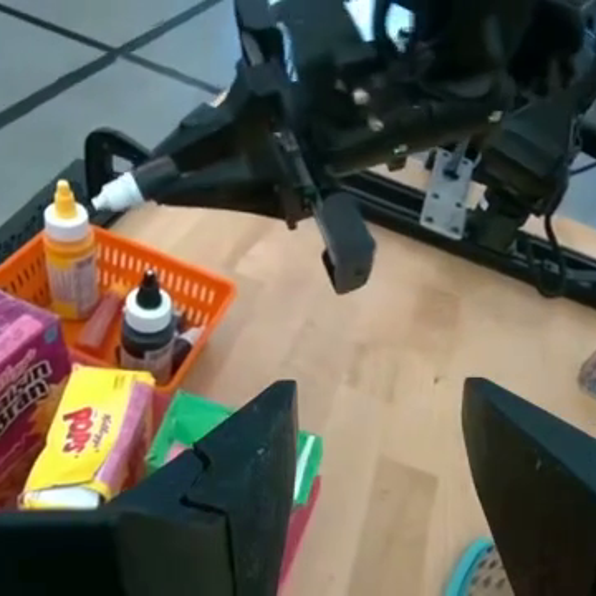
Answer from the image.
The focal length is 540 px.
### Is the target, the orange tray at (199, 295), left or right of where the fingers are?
left

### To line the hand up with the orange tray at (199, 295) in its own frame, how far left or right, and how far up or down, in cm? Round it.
11 to the left; 8 down

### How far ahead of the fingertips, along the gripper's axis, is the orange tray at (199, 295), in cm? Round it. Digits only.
30

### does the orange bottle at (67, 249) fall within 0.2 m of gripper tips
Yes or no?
no

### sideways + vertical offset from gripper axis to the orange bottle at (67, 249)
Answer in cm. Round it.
19 to the left; 3 down

